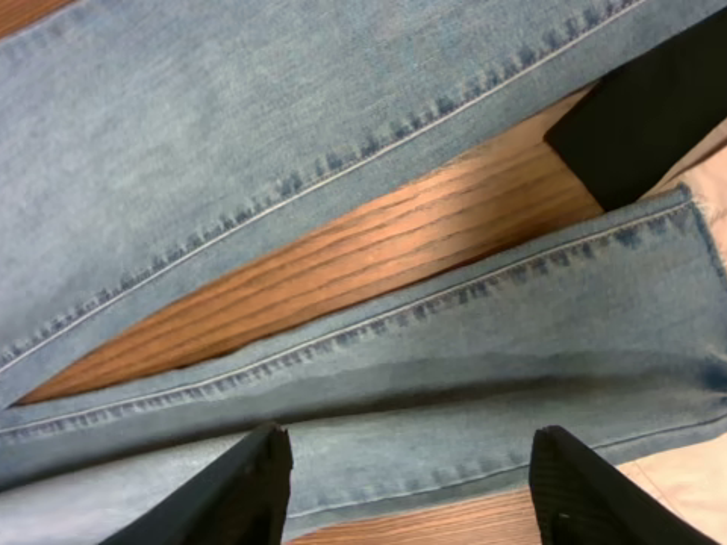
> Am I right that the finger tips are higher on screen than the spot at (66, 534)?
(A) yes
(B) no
(A)
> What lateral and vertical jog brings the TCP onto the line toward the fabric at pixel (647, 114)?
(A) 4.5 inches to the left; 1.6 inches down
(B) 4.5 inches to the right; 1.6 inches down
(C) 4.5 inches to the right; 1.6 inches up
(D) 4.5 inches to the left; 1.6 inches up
(C)
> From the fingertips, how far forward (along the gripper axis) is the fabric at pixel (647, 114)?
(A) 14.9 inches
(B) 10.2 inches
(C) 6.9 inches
(C)
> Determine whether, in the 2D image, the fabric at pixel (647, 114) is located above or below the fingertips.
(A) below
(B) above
(B)
